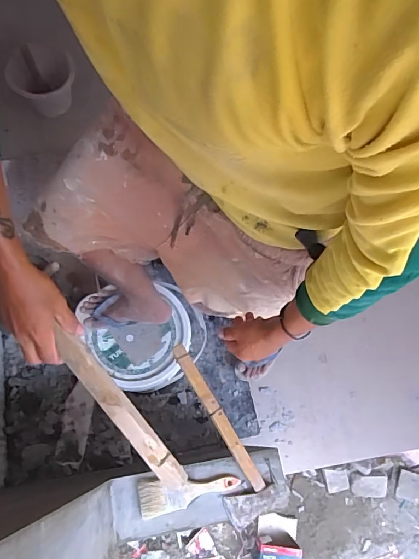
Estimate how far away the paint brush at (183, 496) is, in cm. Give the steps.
Edges: (138, 500), (241, 485)
Real size across the line of sight ≈ 21.0 cm
Apparent size = √((241 − 138)² + (500 − 485)²) = 104 px
Focal length ≈ 420 px
Distance from the camera = focal length × real size / apparent size = 420 × 21.0 / 104 = 84.8 cm
